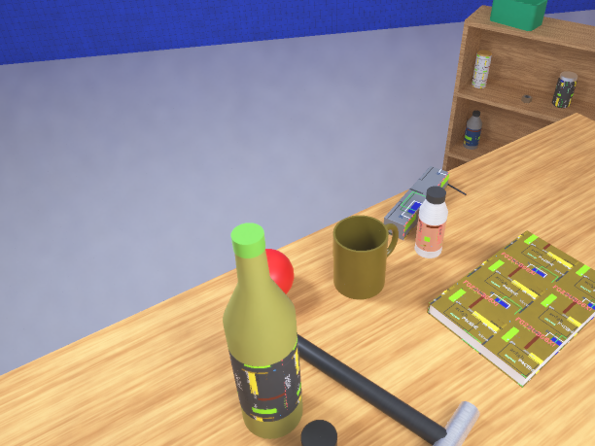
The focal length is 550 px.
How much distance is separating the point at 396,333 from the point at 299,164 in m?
1.915

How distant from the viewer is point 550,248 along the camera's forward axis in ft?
2.821

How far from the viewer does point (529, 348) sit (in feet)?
2.355

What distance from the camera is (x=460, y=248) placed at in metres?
0.902

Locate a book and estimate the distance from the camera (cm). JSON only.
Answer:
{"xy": [523, 305], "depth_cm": 77.4}

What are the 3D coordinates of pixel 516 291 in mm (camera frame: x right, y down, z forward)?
(328, 102, 795)

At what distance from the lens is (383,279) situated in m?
0.830

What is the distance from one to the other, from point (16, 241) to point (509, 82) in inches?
81.07

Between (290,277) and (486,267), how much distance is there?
308mm

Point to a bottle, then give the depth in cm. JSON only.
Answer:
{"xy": [262, 341], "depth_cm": 54.8}

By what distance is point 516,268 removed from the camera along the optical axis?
830 millimetres

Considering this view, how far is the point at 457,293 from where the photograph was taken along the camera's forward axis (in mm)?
798

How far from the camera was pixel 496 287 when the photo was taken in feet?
2.636

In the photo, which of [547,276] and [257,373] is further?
[547,276]

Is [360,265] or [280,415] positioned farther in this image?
[360,265]

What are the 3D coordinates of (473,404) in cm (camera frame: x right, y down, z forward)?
(22.6, 23.3, 68.5)

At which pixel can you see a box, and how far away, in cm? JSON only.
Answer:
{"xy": [413, 200], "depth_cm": 94.9}

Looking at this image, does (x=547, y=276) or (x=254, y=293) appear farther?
(x=547, y=276)

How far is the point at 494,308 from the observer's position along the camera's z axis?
77.3 centimetres

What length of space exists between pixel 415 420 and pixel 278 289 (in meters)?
0.252
